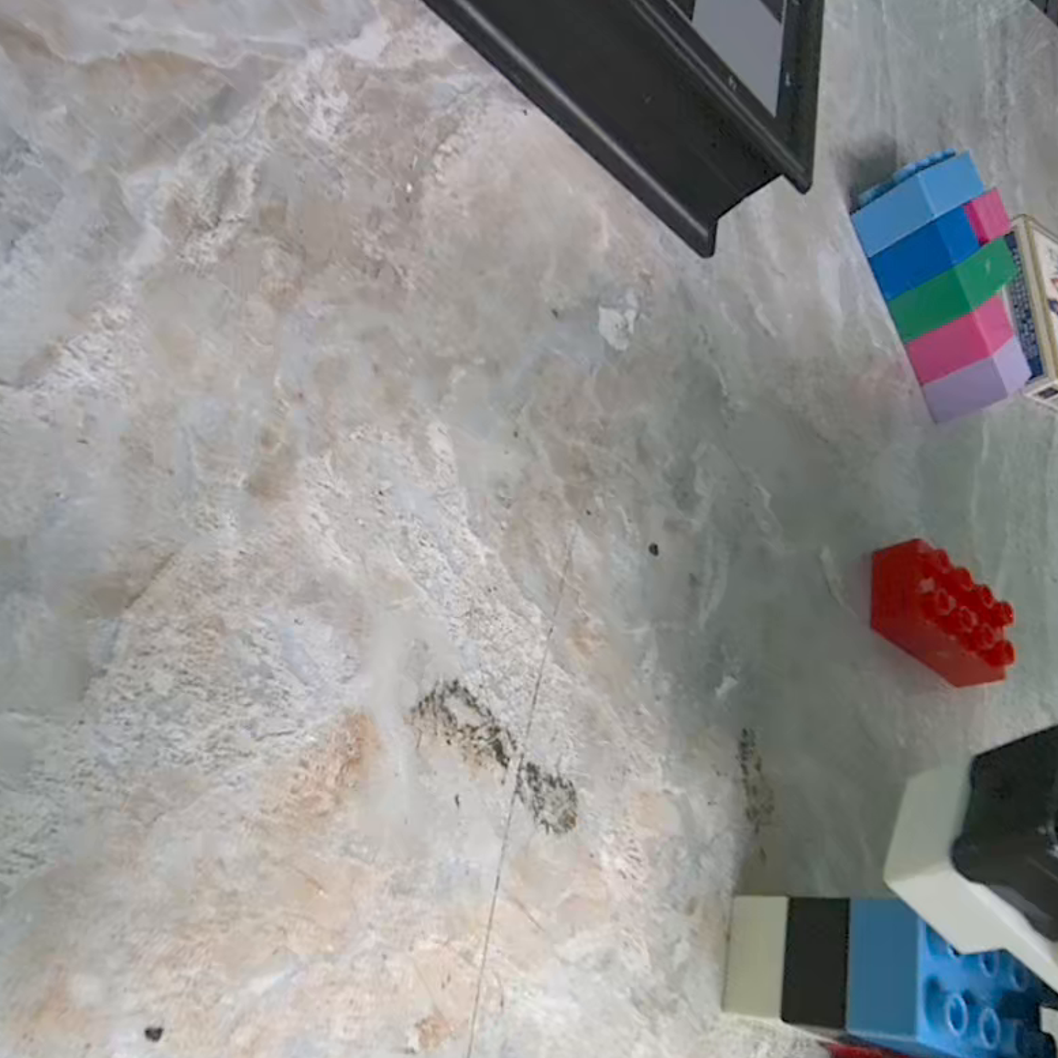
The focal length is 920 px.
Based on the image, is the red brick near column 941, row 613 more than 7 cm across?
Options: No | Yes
No
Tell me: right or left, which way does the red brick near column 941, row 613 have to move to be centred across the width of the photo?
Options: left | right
left
